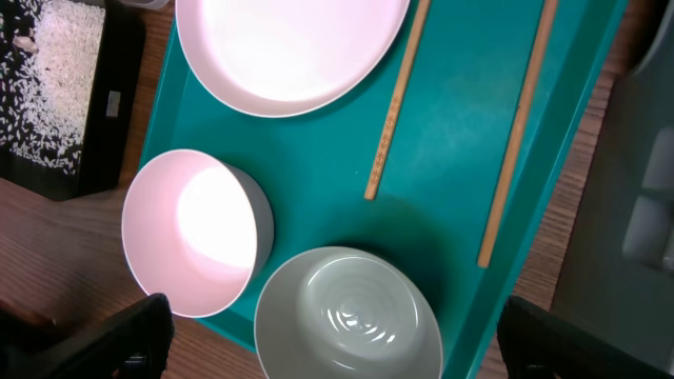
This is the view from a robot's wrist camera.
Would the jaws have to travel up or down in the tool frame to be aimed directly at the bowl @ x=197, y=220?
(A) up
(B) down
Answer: (B)
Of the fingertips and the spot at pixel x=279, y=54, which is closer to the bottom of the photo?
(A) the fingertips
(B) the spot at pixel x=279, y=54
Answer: (A)
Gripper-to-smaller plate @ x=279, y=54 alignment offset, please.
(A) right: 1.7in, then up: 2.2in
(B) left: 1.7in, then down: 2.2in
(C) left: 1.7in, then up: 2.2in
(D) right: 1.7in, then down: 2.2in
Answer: (C)
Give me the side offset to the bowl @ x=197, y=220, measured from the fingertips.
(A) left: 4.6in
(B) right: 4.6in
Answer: (A)
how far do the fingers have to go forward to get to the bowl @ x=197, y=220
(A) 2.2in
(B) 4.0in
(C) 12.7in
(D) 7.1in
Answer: (D)
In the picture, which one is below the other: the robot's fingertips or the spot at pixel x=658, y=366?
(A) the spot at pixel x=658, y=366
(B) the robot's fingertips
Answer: (A)
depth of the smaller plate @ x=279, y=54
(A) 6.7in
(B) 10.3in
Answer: (B)
